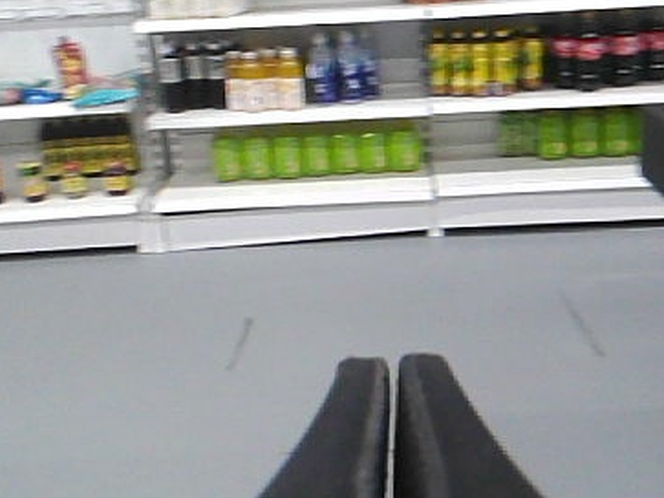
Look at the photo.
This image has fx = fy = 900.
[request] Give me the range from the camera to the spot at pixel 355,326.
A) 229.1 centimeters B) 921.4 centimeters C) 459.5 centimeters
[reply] A)
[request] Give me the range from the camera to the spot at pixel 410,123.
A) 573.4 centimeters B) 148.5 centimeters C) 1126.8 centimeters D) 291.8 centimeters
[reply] D)
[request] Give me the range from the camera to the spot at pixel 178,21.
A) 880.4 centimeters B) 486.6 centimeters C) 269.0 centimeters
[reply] C)
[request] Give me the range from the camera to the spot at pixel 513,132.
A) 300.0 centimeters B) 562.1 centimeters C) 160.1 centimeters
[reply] A)
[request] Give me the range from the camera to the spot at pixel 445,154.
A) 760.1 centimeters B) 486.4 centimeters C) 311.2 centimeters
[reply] C)
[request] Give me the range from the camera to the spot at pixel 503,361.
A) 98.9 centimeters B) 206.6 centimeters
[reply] B)
